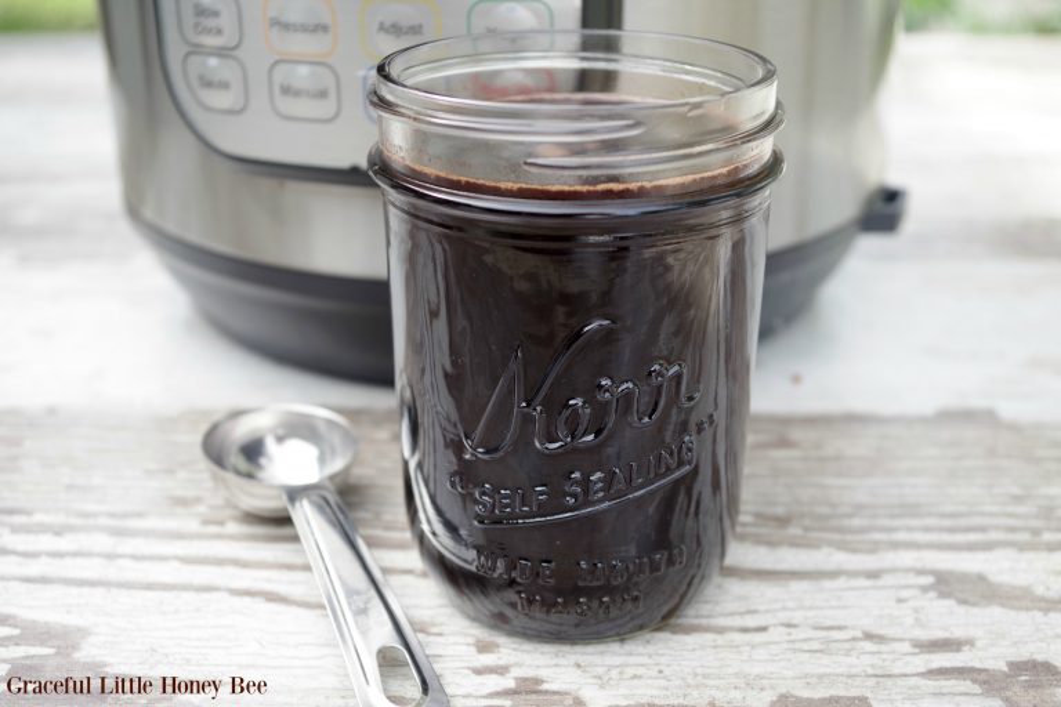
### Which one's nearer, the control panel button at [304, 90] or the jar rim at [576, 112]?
The jar rim.

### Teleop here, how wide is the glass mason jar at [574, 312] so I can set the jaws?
Approximately 7.8 cm.

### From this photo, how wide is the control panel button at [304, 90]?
Approximately 1.9 cm.

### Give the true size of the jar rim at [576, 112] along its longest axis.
Approximately 8.5 cm.

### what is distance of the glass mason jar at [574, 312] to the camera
Approximately 36.4 cm.

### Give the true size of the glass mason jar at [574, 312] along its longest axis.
Approximately 13.2 cm.

